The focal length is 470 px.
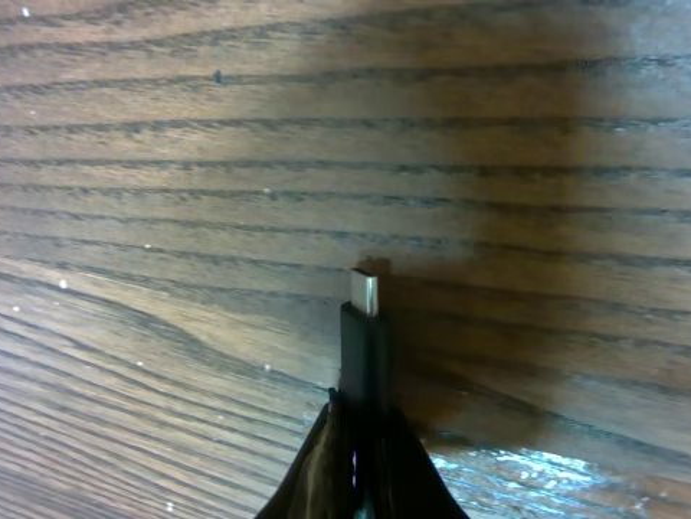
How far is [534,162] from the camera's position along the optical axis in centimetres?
7.2

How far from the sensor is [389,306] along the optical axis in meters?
0.09

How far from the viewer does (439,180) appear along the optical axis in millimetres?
78

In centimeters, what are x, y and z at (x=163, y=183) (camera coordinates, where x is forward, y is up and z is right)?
(9.7, 1.5, -3.7)

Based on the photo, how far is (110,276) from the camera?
11.0 cm

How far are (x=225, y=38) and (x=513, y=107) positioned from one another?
5.1cm

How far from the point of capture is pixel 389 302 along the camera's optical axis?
8.8 centimetres

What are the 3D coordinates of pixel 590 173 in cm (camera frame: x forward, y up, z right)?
(7.0, 1.3, 3.8)

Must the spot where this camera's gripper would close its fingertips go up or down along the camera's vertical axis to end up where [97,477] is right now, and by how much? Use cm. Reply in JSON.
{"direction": "down", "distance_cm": 2.7}

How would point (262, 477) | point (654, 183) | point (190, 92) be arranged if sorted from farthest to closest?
point (262, 477)
point (190, 92)
point (654, 183)

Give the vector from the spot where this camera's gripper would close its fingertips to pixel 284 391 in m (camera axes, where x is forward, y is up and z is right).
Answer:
(0.008, 0.006, -0.020)

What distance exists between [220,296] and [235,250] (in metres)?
0.01

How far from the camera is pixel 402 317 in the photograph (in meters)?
0.09

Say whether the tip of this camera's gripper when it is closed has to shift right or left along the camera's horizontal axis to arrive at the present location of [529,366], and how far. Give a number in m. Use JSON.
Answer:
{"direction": "right", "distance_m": 0.027}

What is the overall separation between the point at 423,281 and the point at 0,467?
14.7cm

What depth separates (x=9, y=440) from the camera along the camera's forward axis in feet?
0.47

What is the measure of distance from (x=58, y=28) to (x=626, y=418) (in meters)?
0.13

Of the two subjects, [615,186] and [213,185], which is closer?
[615,186]

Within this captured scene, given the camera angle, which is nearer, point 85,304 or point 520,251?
point 520,251

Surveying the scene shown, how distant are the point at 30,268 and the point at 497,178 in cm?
11.1

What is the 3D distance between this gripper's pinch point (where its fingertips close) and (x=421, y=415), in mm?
9

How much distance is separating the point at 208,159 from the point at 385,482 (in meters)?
0.07

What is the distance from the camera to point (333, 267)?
9.0cm

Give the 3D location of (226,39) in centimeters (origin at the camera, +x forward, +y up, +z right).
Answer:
(8.4, 3.9, -2.1)

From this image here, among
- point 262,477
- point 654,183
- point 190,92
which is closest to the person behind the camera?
point 654,183

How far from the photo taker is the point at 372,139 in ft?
0.26

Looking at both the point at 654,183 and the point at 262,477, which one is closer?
the point at 654,183
